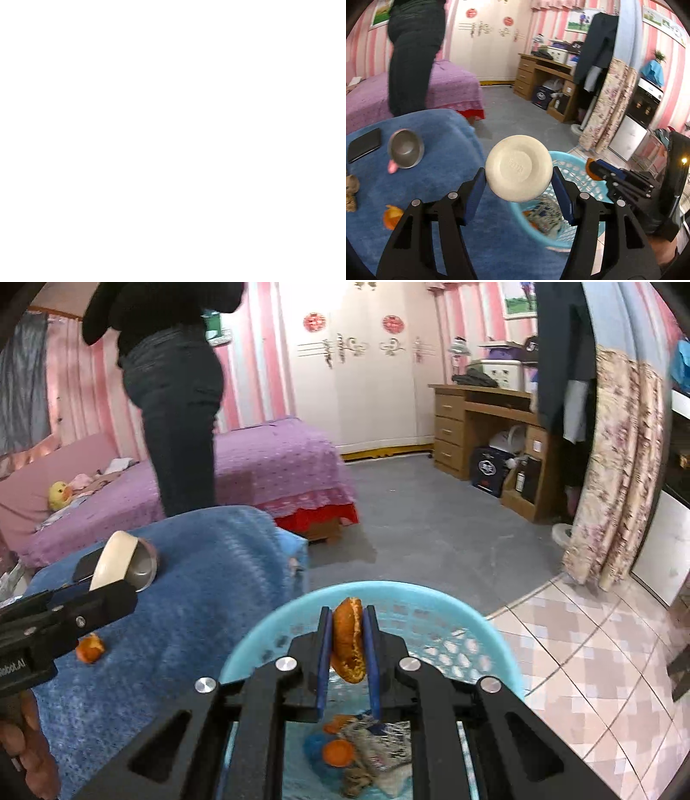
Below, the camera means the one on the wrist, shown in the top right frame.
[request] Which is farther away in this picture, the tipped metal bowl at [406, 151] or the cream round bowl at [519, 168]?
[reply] tipped metal bowl
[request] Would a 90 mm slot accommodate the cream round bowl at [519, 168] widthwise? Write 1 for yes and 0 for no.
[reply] 1
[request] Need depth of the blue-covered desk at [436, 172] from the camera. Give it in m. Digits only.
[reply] 0.213
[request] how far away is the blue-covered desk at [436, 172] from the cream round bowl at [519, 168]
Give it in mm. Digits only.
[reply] 196
